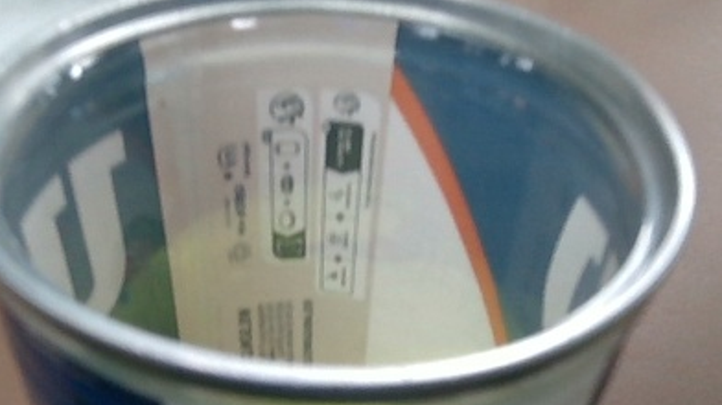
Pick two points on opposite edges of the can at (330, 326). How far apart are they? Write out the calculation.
Actual size ≈ 7.5 cm
Edge pixels: (8, 326), (628, 326)
Size in pixels = 628 - 8 = 620 px
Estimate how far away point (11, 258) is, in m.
0.082
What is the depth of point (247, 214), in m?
0.150
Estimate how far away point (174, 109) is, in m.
0.134
